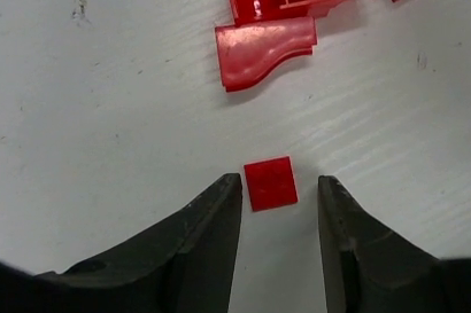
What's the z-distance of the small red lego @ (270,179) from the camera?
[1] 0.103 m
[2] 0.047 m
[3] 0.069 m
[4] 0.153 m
4

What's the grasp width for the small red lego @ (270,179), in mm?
16 mm

